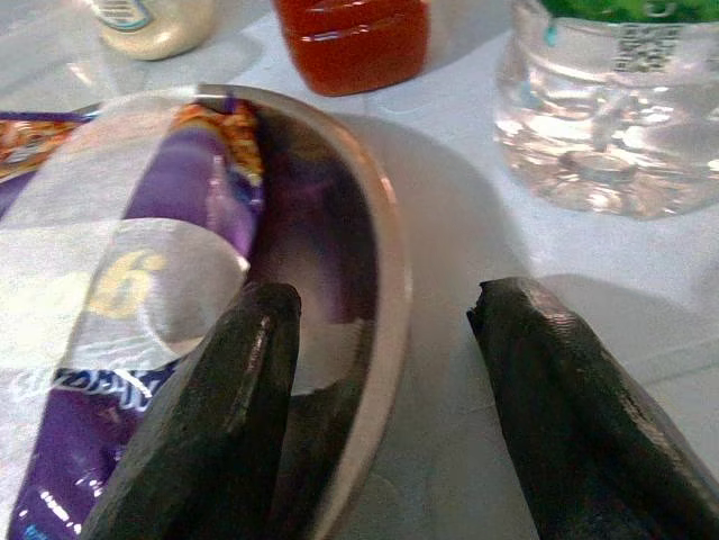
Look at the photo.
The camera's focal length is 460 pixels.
the surface at (357, 75) farther than the purple snack packet seen at (101, 336) by (mm): 71
the surface at (640, 345) farther than the surface at (620, 371) by (mm): 29
the surface at (638, 197) farther than the surface at (140, 407) by (mm): 29
closer one (the surface at (163, 161), the surface at (212, 331)): surface at (212, 331)
